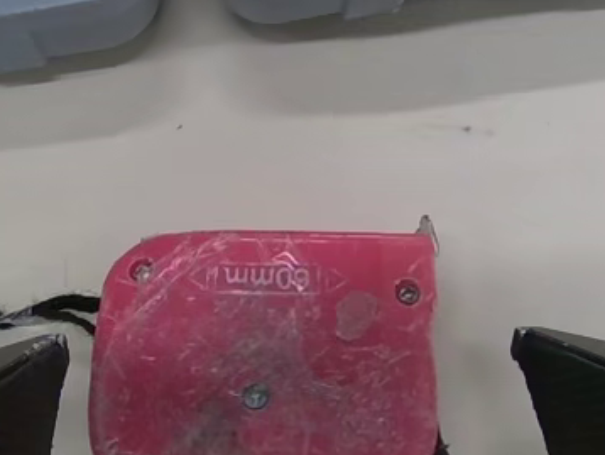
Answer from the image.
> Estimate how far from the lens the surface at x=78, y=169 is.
Around 13.6 cm
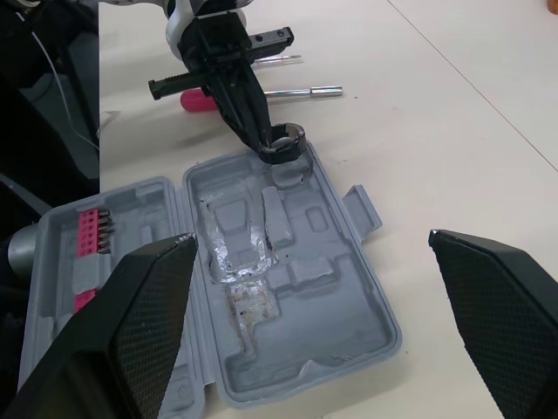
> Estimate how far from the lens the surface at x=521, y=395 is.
Around 6.5 cm
